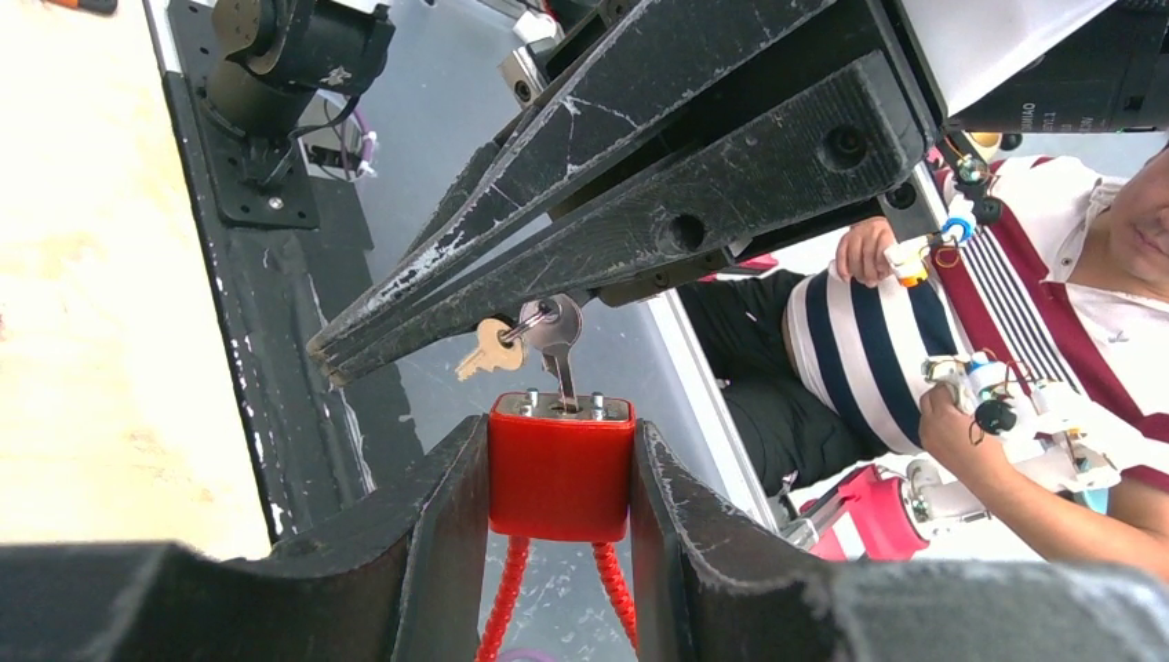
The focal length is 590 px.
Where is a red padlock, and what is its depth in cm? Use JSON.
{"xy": [582, 510], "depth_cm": 8.8}
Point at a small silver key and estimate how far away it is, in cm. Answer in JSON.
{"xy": [553, 334], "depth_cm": 14.3}
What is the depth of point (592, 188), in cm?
12.1
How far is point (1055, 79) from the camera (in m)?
0.144
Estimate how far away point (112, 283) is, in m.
0.347
